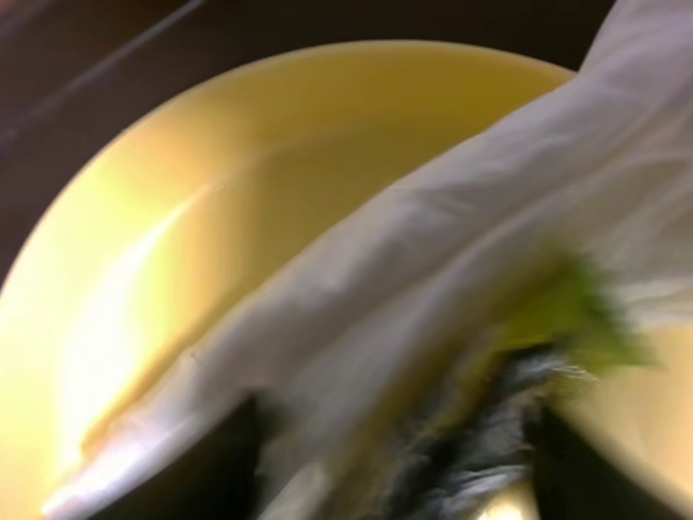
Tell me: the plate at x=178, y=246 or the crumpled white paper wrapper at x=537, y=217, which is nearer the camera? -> crumpled white paper wrapper
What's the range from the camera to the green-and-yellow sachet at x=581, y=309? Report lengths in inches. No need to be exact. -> 3
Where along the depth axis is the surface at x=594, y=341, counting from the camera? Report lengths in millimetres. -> 77
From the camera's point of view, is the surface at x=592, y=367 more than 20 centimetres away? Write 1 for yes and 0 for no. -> 0
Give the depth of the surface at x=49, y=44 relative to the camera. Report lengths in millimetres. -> 133
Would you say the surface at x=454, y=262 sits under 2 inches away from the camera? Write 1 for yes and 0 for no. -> 0
